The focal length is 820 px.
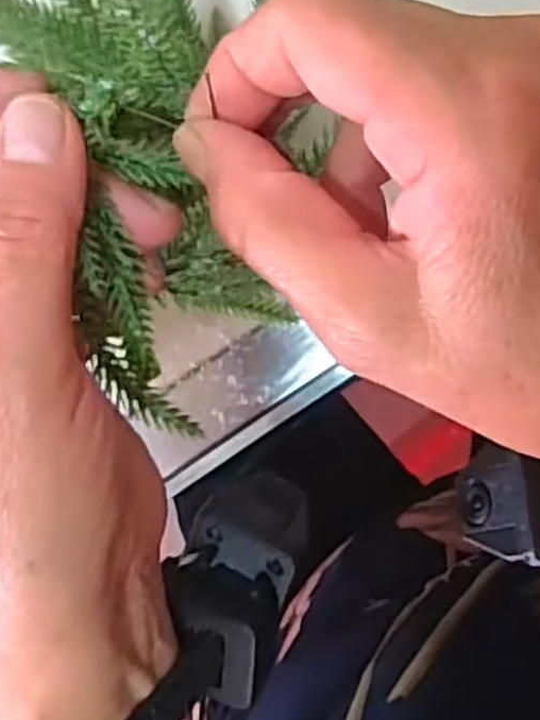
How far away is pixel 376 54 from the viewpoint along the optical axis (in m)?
0.131

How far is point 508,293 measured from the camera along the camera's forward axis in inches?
5.36

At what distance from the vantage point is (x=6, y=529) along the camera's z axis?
17.0 centimetres

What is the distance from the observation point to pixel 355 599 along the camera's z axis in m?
0.368

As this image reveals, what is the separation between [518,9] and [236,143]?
20.4 cm

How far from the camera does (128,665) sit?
21.0 centimetres

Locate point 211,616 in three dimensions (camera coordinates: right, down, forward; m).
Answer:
(-0.014, 0.068, 0.237)

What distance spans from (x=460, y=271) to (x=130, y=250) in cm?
8.6

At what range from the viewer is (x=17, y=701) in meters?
0.190

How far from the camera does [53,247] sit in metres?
0.169

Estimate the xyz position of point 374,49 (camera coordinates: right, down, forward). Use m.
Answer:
(0.018, -0.052, 0.131)

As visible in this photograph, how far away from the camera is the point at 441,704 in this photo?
0.941ft

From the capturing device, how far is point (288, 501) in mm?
254

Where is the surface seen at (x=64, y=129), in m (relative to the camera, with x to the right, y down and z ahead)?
(-0.042, -0.048, 0.170)
